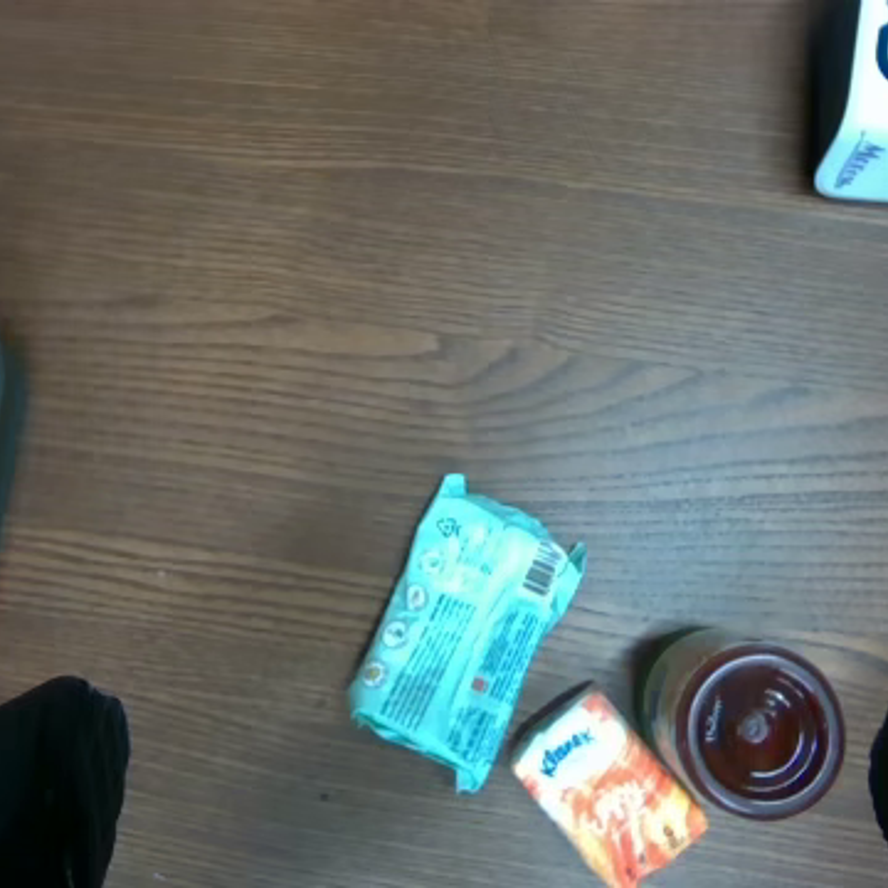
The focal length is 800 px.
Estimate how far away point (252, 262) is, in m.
0.41
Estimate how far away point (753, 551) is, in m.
0.39
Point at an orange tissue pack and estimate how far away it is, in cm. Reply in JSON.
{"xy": [627, 815], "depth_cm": 34.4}
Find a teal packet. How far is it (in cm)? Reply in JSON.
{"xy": [484, 588], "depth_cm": 36.5}
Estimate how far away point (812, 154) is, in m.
0.42
